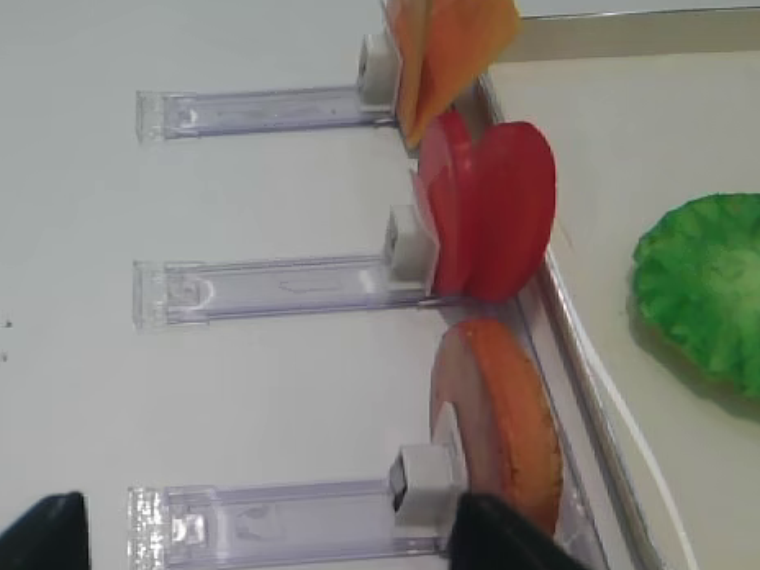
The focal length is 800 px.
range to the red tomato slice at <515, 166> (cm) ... 34.9
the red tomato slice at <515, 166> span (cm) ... 7.7
